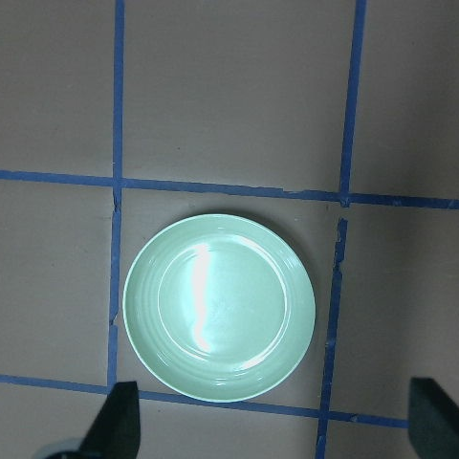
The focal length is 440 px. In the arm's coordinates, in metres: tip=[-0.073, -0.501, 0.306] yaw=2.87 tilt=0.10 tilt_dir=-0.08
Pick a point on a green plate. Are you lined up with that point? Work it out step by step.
Green plate: pixel (219, 305)
Going straight down, the gripper lands at: (277, 249)
Gap right in the picture ≈ -0.063 m
Gap up in the picture ≈ -0.064 m
Picture right, in the arm's axes = (cos(yaw), sin(yaw)) = (cos(2.87), sin(2.87)) = (-0.963, 0.268)
Picture up, in the arm's axes = (-sin(yaw), cos(yaw)) = (-0.268, -0.963)
Move = gap right × picture right + gap up × picture up = -0.063 × (-0.963, 0.268) + (-0.064) × (-0.268, -0.963) = (0.078, 0.045) m
Target = tip + move = (-0.073, -0.501) + (0.078, 0.045) = (0.005, -0.456) m
Length of the move = √(0.078² + 0.045²) = 0.090 m
Lined up (within 0.02 m)? 0.090 ≥ 0.02, so no
